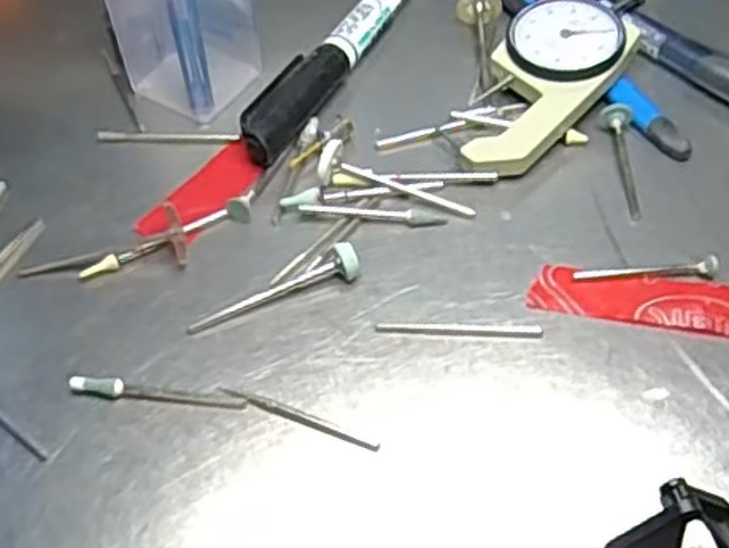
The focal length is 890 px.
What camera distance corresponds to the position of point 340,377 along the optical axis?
0.741ft

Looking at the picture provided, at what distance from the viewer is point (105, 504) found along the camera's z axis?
0.682 ft

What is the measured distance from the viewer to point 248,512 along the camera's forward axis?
20.5 centimetres

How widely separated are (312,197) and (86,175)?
7.1 centimetres

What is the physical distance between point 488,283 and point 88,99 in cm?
14.7

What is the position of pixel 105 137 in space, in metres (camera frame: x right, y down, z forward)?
(-0.081, -0.043, 0.281)

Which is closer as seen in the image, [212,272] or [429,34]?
[212,272]

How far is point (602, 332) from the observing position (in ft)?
0.760

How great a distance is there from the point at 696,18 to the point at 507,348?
0.560 ft

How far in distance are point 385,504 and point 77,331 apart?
95 millimetres

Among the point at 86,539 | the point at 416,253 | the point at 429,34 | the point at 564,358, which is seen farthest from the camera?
the point at 429,34

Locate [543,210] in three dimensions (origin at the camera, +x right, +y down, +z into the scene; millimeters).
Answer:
(53, -19, 261)

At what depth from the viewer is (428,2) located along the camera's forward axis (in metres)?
0.329

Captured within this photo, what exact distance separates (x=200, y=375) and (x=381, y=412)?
47mm

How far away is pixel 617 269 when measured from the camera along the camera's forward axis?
24.6cm

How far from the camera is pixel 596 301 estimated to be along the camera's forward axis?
0.782ft

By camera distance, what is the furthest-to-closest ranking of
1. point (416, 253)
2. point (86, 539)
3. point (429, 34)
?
point (429, 34) > point (416, 253) > point (86, 539)

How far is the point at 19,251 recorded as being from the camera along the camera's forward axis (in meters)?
0.256

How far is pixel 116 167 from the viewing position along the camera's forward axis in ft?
0.904

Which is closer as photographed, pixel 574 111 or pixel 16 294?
pixel 16 294

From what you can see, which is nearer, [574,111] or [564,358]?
[564,358]

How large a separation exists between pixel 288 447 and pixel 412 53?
156 mm

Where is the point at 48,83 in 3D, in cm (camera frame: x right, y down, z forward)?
(-10.5, -6.3, 30.1)
